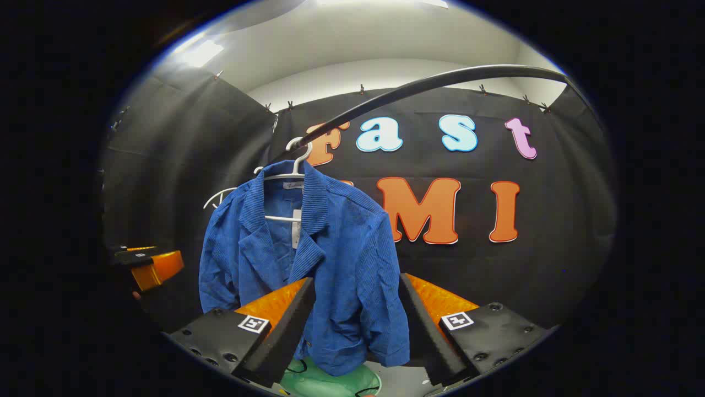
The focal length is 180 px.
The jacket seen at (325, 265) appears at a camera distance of 320 mm.
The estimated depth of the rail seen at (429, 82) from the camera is 134 mm.
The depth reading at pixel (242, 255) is 310 mm.
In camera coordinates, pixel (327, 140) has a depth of 919 mm.
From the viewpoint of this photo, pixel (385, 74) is 1296 mm away.
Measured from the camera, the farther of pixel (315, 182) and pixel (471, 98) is pixel (471, 98).
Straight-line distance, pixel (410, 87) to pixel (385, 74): 1755 mm.
